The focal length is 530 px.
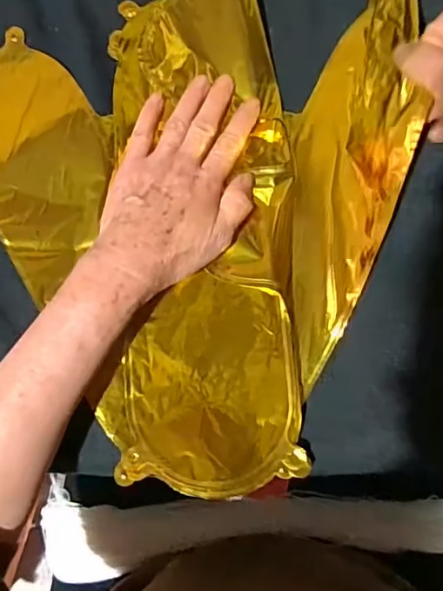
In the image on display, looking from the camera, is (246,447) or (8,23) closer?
(246,447)

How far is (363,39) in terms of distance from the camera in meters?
0.395

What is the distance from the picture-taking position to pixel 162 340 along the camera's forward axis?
39.0 centimetres

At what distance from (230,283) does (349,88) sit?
17.2 centimetres

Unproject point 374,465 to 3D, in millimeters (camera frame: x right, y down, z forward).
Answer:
(106, 119, 384)

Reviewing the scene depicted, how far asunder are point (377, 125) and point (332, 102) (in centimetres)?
5.0

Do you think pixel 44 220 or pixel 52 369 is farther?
pixel 44 220

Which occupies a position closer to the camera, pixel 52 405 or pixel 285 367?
pixel 52 405

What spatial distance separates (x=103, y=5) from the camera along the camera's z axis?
424 mm

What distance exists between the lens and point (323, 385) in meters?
0.398

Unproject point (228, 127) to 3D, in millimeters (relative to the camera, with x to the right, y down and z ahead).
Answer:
(5, -131, 409)

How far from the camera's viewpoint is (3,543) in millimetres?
313

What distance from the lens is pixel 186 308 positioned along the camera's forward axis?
15.63 inches

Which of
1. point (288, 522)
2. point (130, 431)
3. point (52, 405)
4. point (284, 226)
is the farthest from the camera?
point (288, 522)

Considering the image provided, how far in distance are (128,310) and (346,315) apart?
0.511ft

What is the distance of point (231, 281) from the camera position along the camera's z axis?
40.3cm

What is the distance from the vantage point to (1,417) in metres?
0.317

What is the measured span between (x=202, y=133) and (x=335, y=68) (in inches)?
4.52

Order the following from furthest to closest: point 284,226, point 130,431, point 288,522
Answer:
1. point 288,522
2. point 284,226
3. point 130,431

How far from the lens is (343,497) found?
47.3 cm

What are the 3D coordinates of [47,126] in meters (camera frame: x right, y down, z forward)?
(-0.138, -0.133, 0.404)

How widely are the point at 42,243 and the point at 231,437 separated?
0.658 ft

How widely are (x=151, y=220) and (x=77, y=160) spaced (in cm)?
8.7
